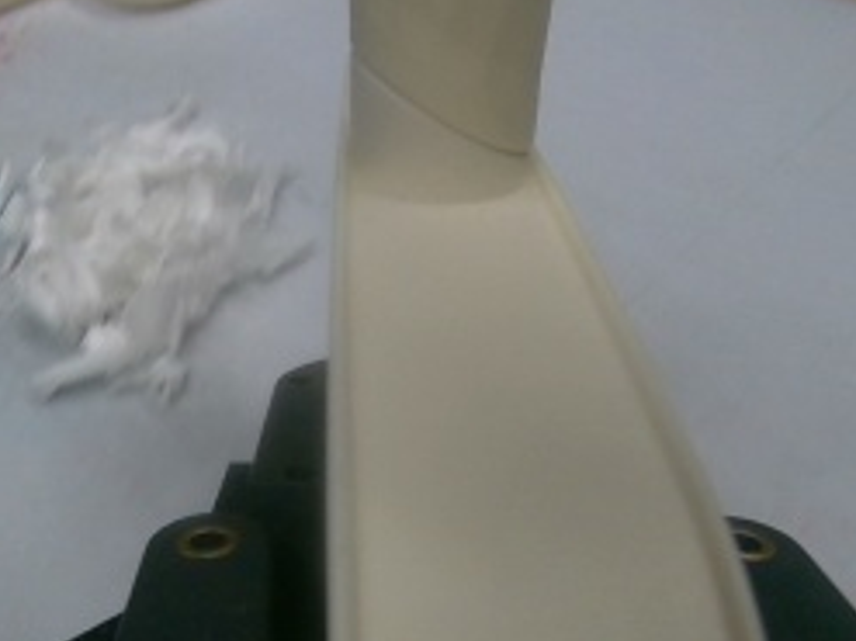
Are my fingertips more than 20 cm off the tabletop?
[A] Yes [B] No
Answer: [B] No
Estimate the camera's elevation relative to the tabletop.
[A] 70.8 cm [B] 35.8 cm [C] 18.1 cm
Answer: [C] 18.1 cm
